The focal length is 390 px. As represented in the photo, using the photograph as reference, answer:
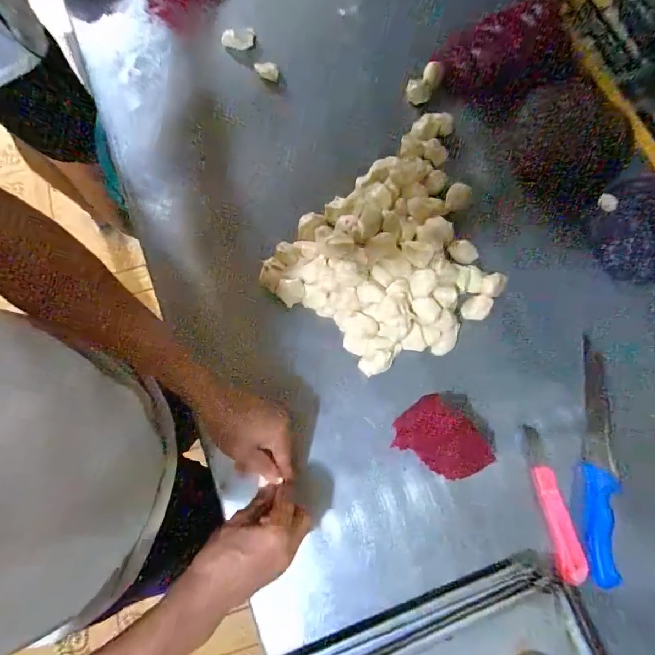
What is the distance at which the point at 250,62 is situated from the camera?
684 mm

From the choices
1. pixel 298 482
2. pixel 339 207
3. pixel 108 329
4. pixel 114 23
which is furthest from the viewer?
pixel 114 23

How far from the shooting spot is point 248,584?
0.387m

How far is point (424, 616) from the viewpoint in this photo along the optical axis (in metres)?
0.448

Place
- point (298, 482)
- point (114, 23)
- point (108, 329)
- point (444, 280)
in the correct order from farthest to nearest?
1. point (114, 23)
2. point (444, 280)
3. point (298, 482)
4. point (108, 329)

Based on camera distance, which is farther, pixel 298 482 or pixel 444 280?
pixel 444 280

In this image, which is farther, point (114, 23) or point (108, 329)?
point (114, 23)

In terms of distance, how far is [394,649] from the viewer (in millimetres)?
433

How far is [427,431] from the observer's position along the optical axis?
1.712ft

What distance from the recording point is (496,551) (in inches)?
18.98

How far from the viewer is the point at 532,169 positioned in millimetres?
586

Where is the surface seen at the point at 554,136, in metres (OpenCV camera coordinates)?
(0.339, -0.286, 0.585)

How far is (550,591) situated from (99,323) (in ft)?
1.865

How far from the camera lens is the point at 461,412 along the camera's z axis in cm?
52.0

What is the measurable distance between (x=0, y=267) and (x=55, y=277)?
41 mm

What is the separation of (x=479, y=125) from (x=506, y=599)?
0.650 meters

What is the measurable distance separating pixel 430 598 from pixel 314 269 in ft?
1.425

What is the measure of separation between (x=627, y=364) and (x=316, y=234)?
0.482 meters

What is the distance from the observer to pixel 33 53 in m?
0.645

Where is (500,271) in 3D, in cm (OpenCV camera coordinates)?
(25.0, -8.1, 56.6)

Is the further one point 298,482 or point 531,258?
point 531,258

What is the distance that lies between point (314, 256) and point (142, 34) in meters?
0.526

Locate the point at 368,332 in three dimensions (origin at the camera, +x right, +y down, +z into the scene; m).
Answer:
(0.057, 0.007, 0.545)
